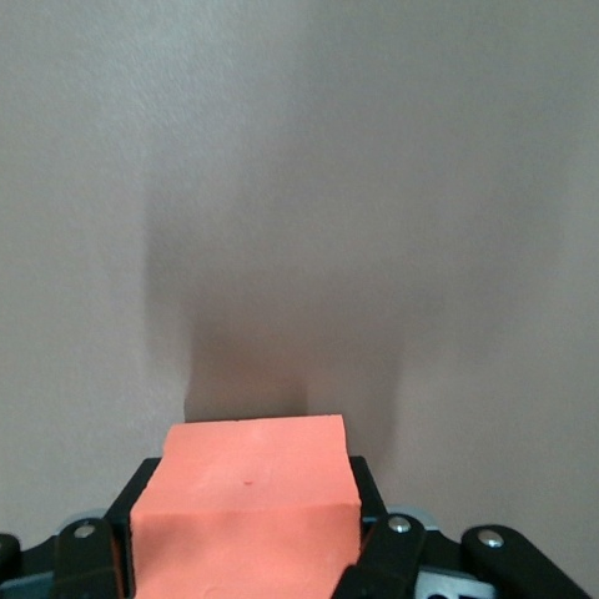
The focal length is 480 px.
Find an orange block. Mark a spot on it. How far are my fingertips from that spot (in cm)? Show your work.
Where the fingertips would meet: pixel (254, 477), depth: about 16.4 cm
Orange block: pixel (248, 508), depth: about 11.9 cm
Forward = object depth - fingertip depth = 11.9 - 16.4 = -4.5 cm
Right of the fingertips: about 0.2 cm
Down from the fingertips: about -0.8 cm
Total distance = sqrt(forward^2 + right^2 + down^2) = sqrt((-4.5)^2 + 0.2^2 + (-0.8)^2) = 4.6 cm
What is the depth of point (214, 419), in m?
0.184
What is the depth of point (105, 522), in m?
0.115
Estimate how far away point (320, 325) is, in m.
0.178
